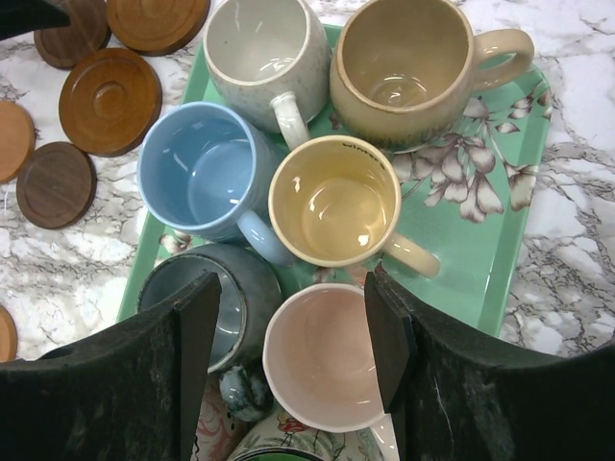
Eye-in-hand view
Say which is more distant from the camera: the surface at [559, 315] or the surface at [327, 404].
The surface at [559, 315].
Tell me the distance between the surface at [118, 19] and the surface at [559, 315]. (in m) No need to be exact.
Around 0.49 metres.
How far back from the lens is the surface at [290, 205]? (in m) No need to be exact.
Around 0.27 metres.
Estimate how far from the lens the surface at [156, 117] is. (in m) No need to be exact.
Around 0.37 metres.
